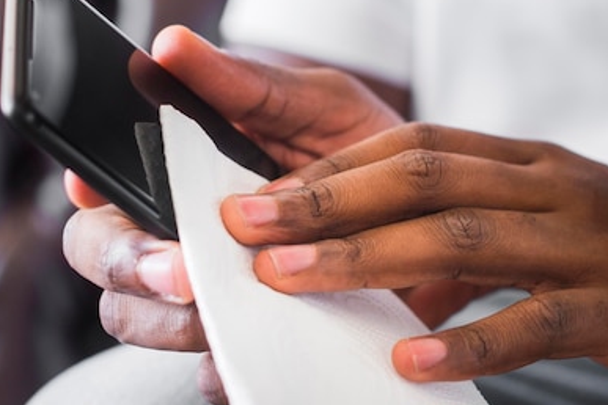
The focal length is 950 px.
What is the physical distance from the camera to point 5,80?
0.30 meters

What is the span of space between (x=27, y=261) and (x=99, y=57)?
1.41 ft

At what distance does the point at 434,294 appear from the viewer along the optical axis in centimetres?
48

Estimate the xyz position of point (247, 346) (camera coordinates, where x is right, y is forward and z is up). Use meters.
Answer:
(-0.02, 0.29, -0.04)

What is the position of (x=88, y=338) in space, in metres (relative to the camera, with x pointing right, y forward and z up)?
(-0.18, 0.79, -0.11)

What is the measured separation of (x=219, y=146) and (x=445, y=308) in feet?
0.54

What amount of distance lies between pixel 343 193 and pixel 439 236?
38 millimetres

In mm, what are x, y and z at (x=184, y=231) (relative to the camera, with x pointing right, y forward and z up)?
(-39, 313, -9)

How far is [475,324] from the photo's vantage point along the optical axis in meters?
0.34

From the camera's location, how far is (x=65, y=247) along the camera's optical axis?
1.34 feet

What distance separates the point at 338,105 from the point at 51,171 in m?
0.37

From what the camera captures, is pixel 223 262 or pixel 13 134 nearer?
pixel 223 262

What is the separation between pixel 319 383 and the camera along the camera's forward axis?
30 cm

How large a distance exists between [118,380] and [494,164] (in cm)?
24

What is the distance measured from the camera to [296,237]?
1.09 ft

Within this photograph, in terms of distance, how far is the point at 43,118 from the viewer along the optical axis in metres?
0.30

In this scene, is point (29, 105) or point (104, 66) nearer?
point (29, 105)

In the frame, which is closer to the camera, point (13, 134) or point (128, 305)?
point (128, 305)

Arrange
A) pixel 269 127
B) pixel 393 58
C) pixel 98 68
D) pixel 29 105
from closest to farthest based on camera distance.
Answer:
pixel 29 105 → pixel 98 68 → pixel 269 127 → pixel 393 58

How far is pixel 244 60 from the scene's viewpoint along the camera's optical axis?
430 mm

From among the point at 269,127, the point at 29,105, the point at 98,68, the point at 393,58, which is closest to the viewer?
the point at 29,105

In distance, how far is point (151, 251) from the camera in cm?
35

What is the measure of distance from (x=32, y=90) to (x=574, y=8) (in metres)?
0.44
